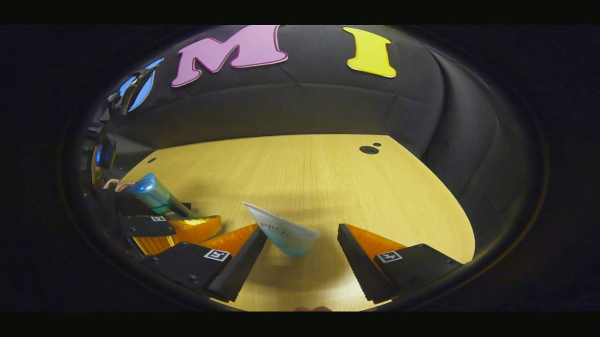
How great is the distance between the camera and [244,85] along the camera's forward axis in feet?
0.991

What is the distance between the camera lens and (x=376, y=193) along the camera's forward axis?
0.220m

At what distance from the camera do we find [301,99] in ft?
1.198

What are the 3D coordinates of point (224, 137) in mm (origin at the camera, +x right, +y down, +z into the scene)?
(-294, -185, 469)

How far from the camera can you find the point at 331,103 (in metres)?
0.374

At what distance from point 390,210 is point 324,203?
11.3cm

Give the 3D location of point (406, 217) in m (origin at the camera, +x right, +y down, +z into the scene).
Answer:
(0.172, 0.071, 0.171)

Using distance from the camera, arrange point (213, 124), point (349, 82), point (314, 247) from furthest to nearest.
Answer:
point (213, 124) > point (349, 82) > point (314, 247)

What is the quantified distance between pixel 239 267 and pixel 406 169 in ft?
1.242

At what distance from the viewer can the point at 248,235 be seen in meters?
0.115

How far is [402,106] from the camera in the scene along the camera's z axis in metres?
0.338

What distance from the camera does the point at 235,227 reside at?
18.2 centimetres

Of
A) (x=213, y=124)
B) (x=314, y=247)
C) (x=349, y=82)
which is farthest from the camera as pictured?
(x=213, y=124)

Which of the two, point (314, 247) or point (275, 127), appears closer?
point (314, 247)

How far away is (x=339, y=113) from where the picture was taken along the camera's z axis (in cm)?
40.4

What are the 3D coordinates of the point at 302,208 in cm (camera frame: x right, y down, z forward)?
(0.3, 4.9, 20.8)

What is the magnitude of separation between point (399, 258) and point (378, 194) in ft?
0.586

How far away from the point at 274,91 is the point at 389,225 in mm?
461

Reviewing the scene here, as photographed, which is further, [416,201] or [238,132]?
[238,132]

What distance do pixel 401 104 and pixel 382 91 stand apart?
0.345 feet

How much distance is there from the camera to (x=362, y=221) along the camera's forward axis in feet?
0.585

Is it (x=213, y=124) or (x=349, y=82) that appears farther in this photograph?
(x=213, y=124)

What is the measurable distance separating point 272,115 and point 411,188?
17.72 inches
